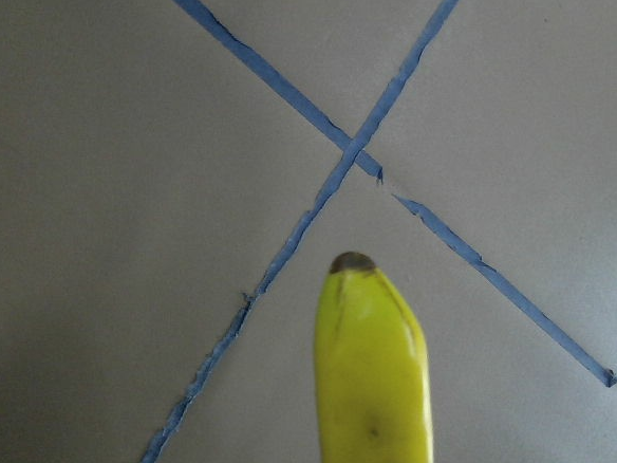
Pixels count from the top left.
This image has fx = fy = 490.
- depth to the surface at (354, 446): 15.2 centimeters
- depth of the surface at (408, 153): 31.7 centimeters
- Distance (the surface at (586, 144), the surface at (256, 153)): 27.4 centimeters
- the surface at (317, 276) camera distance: 29.2 centimeters
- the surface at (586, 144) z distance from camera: 38.6 centimeters
